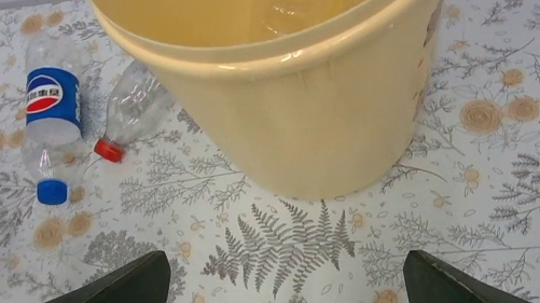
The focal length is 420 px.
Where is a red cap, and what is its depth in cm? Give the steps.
Location: (106, 149)
Edges: (96, 143), (122, 158)
Span in the image = √((122 - 96)² + (158 - 143)²) = 30 px
True span ≈ 3.3 cm
Distance from the camera = focal length · true span / span in the image = 420 · 3.3 / 30 = 46.2 cm
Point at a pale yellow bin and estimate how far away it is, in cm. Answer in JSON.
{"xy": [309, 109], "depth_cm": 25.2}
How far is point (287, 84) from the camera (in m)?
0.224
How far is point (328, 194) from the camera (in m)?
0.411
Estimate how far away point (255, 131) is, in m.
0.281
